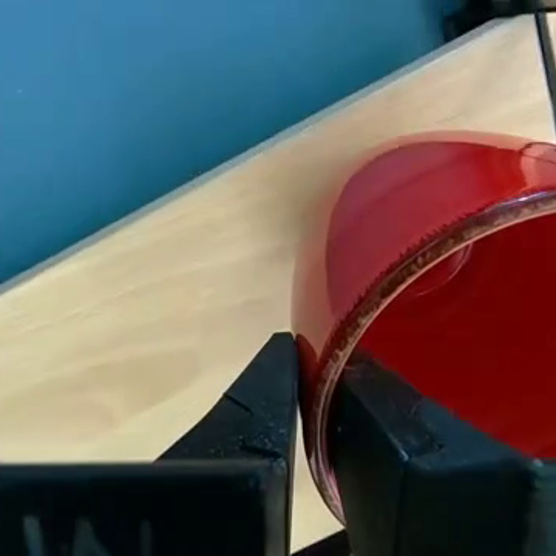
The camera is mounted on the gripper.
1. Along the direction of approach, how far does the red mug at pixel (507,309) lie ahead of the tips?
Around 4.4 cm to go.
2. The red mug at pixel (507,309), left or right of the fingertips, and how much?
Around 6.0 cm to the right.
